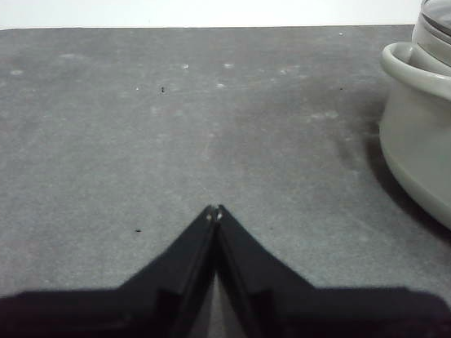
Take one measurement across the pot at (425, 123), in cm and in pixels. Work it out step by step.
True size ≈ 17.0 cm
Edge pixels: (424, 0), (424, 208)
Size in pixels = 208 − 0 = 208 px
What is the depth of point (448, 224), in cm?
26.2
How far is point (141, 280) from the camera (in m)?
0.082
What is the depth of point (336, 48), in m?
0.624
